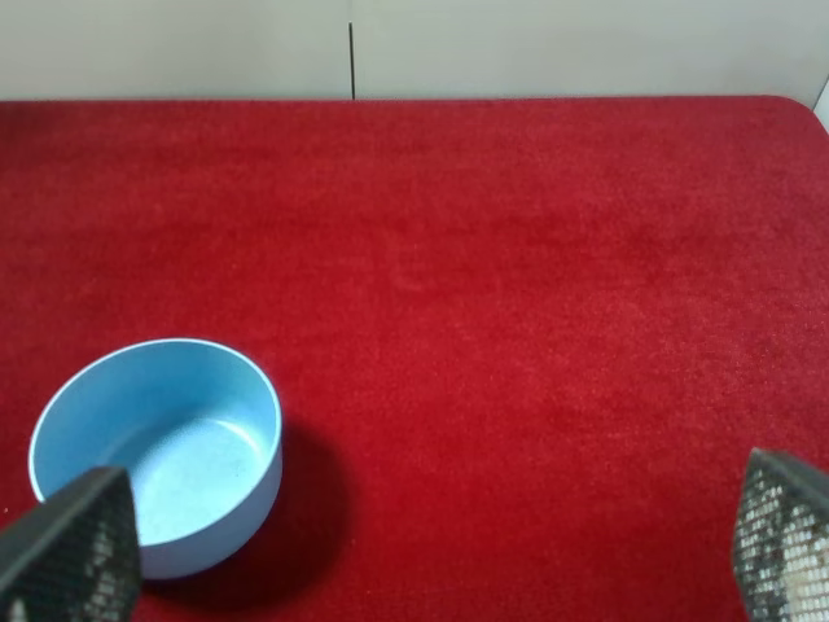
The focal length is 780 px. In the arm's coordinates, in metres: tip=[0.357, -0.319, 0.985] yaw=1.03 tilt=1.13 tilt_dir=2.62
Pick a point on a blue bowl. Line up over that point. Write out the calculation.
Blue bowl: at (157, 447)
Spot straight below the gripper: below the image
Error right in the image ≈ -0.153 m
Error up in the image ≈ 0.175 m
Image right, in the arm's axes = (cos(yaw), sin(yaw)) = (cos(1.03), sin(1.03)) = (0.515, 0.857)
Image up, in the arm's axes = (-sin(yaw), cos(yaw)) = (-0.857, 0.515)
Move = error right · image right + error up · image up = -0.153 · (0.515, 0.857) + 0.175 · (-0.857, 0.515) = (-0.229, -0.041) m
Goal = tip + move = (0.357, -0.319) + (-0.229, -0.041) = (0.128, -0.360) m
Length of the move = √((-0.229)² + (-0.041)²) = 0.233 m
Lined up already (within 0.02 m)? 0.233 ≥ 0.02, so no
